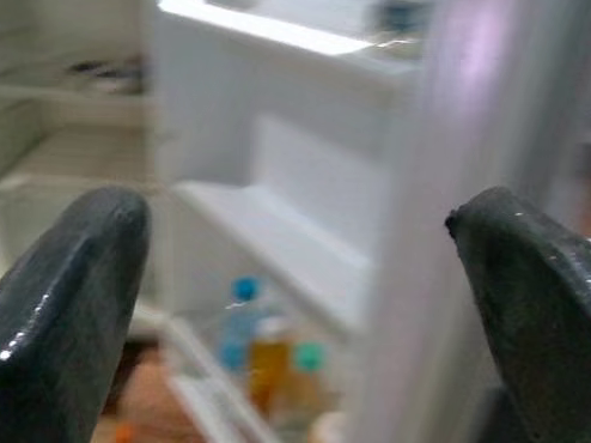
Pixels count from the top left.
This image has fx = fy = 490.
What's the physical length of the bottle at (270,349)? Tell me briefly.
Around 11.1cm, longest side.
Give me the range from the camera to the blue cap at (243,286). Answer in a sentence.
It's about 58.8cm away.
